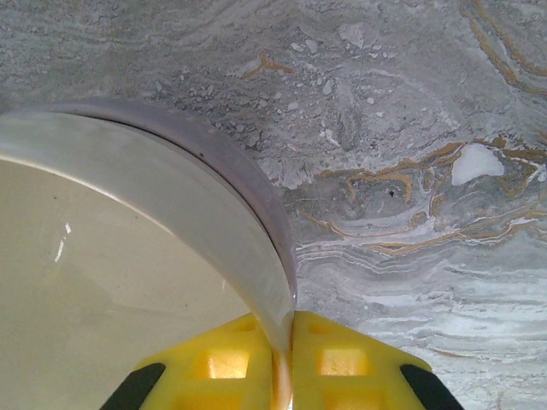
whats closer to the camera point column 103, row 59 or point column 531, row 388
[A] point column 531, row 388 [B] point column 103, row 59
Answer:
[B] point column 103, row 59
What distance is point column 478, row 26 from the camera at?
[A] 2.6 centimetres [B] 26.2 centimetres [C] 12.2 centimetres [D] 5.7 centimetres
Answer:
[C] 12.2 centimetres
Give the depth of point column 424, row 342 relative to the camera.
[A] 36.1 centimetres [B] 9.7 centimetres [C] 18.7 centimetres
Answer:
[C] 18.7 centimetres
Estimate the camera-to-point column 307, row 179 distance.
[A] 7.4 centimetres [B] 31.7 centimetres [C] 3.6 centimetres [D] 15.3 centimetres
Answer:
[D] 15.3 centimetres
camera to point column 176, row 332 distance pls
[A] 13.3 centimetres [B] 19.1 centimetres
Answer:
[A] 13.3 centimetres
